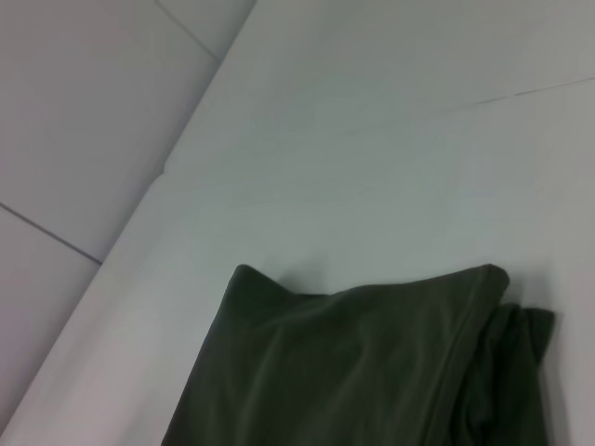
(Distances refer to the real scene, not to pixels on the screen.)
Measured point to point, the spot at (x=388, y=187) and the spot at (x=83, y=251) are 547 mm apart.
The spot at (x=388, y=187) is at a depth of 446 mm.
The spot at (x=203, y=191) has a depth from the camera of 704 mm.
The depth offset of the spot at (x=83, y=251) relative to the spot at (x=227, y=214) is 204 mm.
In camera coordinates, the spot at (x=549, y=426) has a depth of 262 mm.
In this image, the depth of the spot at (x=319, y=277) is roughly 442 mm.
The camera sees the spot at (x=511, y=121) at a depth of 392 mm.
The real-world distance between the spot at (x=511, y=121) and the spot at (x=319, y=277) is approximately 180 mm.
